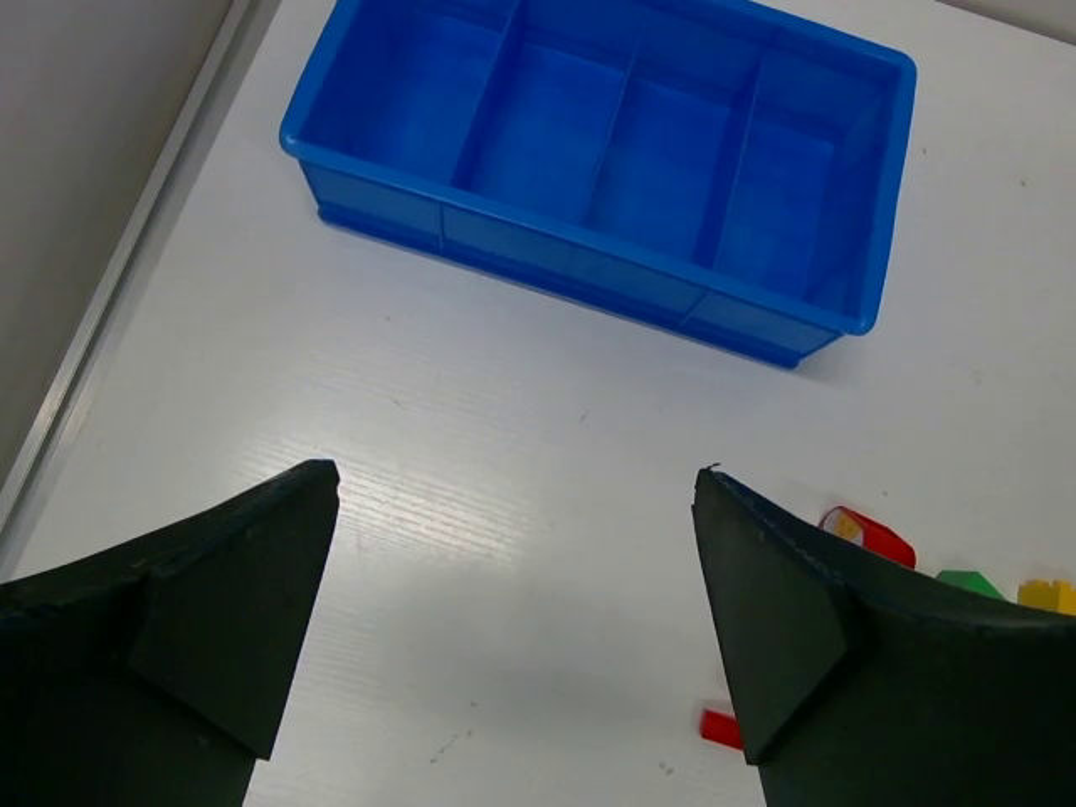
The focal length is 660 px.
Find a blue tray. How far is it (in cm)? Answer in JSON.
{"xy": [681, 167], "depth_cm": 46.8}
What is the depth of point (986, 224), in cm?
48.8
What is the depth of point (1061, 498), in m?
0.442
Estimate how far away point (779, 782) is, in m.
0.096
